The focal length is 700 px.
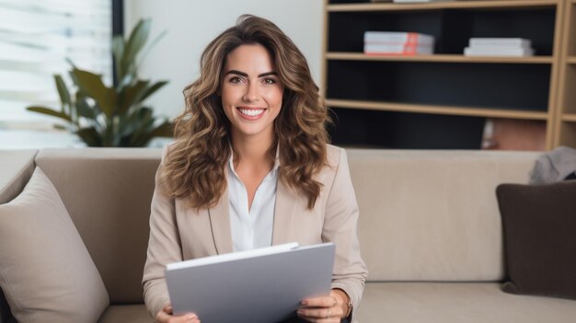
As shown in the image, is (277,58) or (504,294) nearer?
(277,58)

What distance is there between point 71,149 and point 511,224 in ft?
4.38

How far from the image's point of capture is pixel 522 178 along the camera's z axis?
2.15 meters

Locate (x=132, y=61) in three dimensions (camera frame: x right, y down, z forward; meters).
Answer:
(-0.87, -0.56, 3.87)

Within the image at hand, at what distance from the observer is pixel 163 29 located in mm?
4621

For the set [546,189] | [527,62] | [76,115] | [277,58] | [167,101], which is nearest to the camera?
[277,58]

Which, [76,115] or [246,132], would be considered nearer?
[246,132]

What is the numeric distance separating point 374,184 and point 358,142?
205 cm

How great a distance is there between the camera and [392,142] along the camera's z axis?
13.6 ft

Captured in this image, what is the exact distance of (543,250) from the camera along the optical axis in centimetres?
201

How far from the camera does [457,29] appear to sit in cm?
362

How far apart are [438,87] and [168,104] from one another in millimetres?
1827

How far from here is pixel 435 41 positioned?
3777mm

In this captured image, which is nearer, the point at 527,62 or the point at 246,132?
the point at 246,132

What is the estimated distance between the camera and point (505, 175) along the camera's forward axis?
2.15m

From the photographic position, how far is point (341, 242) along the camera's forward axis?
1.65 meters

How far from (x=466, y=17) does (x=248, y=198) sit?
7.79ft

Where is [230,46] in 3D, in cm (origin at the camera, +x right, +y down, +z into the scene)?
(-13, -26, 159)

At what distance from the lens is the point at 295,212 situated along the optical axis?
1627mm

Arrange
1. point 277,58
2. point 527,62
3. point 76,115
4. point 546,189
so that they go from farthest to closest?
point 76,115, point 527,62, point 546,189, point 277,58

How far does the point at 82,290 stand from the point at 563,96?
2.31 m

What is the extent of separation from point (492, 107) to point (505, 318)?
2.01m

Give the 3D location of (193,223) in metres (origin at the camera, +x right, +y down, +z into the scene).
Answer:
(-0.22, 0.14, 1.60)
